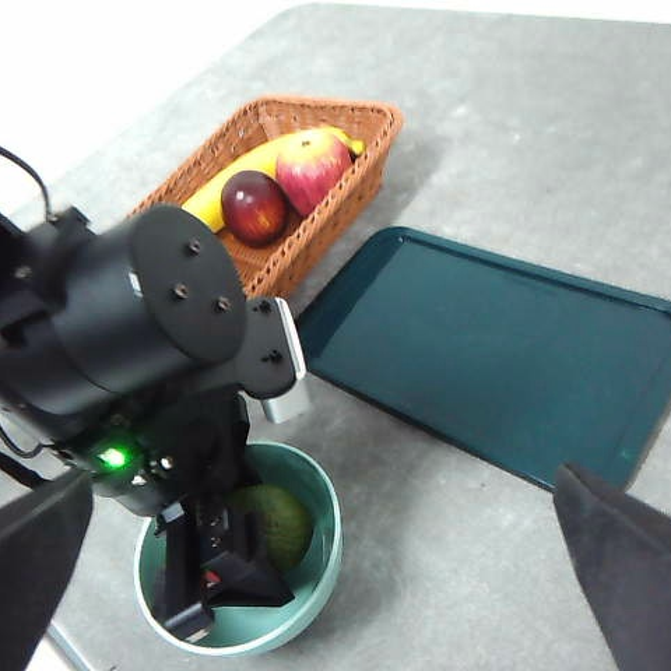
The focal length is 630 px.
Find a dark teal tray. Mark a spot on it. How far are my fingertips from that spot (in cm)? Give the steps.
Where the fingertips would meet: at (327, 484), depth ~ 12.3 cm
Dark teal tray: at (533, 366), depth ~ 42.9 cm
Forward = object depth - fingertip depth = 42.9 - 12.3 = 30.6 cm
Right of the fingertips ~ 14.2 cm
Down from the fingertips ~ -0.7 cm
Distance = sqrt(forward**2 + right**2 + down**2) = sqrt(30.6**2 + 14.2**2 + (-0.7)**2) = 33.7 cm
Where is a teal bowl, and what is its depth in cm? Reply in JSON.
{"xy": [242, 629], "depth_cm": 34.7}
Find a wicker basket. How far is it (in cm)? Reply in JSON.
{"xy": [273, 269], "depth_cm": 47.8}
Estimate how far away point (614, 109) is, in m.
0.59
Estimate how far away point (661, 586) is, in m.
0.09
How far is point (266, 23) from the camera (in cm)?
94.1
